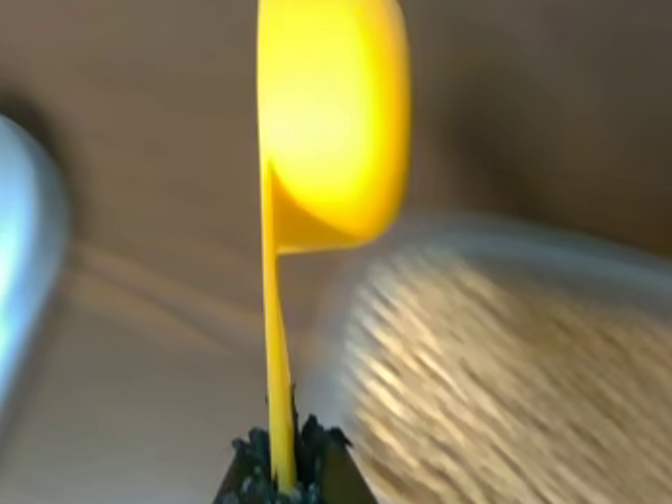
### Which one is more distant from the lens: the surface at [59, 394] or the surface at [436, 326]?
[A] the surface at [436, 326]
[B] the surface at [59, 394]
B

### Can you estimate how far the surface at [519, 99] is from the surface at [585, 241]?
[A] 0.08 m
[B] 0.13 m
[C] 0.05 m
A

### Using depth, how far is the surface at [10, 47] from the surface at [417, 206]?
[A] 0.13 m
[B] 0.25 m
B

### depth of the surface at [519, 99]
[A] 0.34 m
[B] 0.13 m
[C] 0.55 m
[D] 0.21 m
A

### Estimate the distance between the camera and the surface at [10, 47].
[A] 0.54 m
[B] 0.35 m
B

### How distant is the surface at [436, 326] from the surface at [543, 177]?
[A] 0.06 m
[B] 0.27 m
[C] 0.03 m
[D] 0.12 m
D

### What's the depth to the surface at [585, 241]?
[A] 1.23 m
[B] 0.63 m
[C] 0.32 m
C

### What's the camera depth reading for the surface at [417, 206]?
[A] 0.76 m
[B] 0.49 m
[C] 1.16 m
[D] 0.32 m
D

